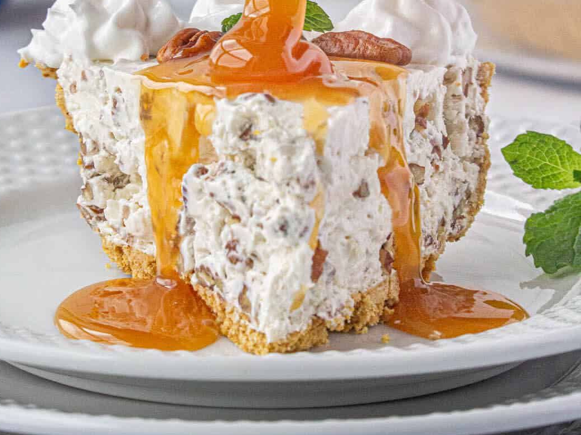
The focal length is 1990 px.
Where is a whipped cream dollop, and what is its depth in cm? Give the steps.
Pixel: (103, 22)
Edges: (19, 49), (170, 8)
Apparent size = sqrt((170 - 19)^2 + (49 - 8)^2) = 156 px
Actual size ≈ 3.8 cm
Depth = focal length * actual size / apparent size = 1990 * 3.8 / 156 = 48.5 cm
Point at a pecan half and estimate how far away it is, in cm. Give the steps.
Pixel: (363, 48)
Edges: (313, 39), (411, 54)
Apparent size = sqrt((411 - 313)^2 + (54 - 39)^2) = 99 px
Actual size ≈ 2.3 cm
Depth = focal length * actual size / apparent size = 1990 * 2.3 / 99 = 46.2 cm
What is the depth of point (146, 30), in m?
0.488
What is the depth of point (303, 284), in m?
0.425
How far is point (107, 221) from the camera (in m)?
0.488
